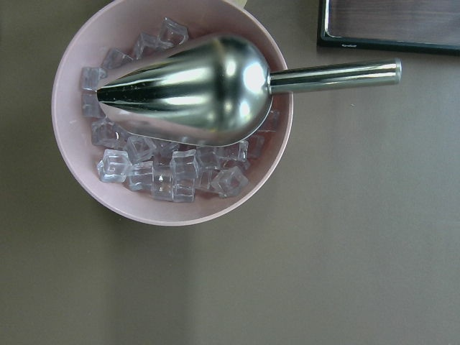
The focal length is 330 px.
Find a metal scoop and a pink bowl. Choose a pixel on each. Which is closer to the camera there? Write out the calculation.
Metal scoop: at (205, 93), depth ≈ 26.2 cm
Pink bowl: at (116, 26), depth ≈ 29.7 cm
Compare the depths: 26.2 < 29.7
Closer: metal scoop
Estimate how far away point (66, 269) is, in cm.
36.8
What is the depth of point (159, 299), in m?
0.367
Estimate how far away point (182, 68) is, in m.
0.266
